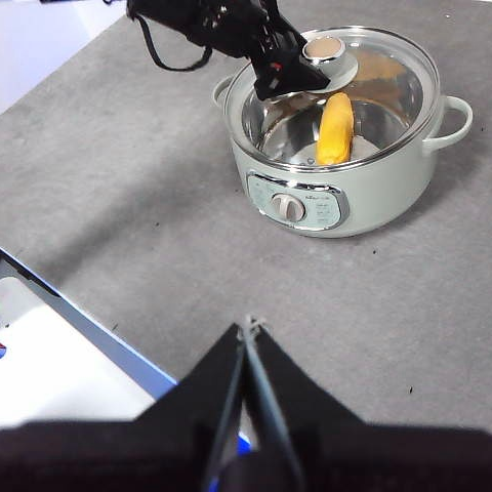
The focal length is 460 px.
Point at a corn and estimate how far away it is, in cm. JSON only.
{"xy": [335, 128], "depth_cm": 54.7}
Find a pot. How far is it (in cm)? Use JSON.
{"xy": [343, 194], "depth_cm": 48.7}
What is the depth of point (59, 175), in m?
0.759
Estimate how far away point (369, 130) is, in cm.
60.4
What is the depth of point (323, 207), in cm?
50.3
